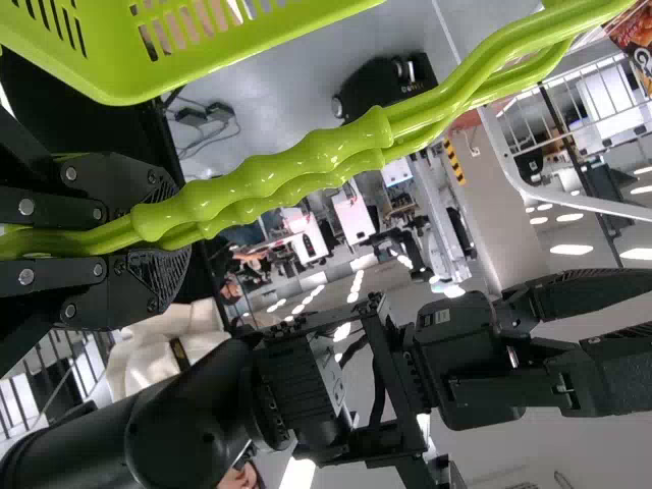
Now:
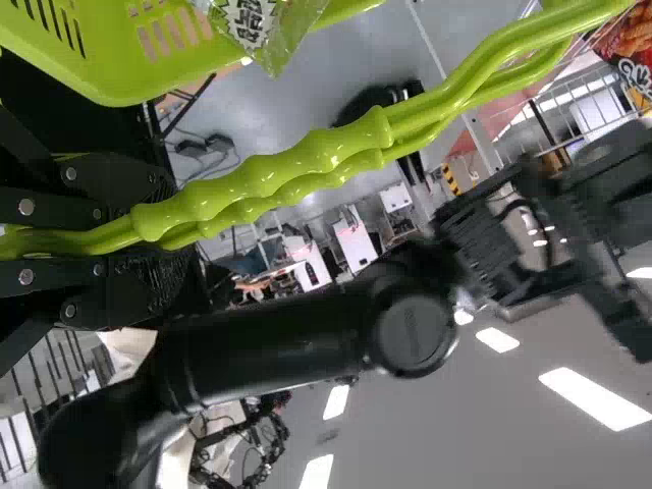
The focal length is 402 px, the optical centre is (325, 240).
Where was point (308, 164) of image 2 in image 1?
moved
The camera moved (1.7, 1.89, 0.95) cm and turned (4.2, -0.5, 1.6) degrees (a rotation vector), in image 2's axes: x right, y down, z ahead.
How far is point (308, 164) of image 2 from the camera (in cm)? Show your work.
Match in image 1: it moved, so can't triangulate
Estimated depth ~ 15.2 cm
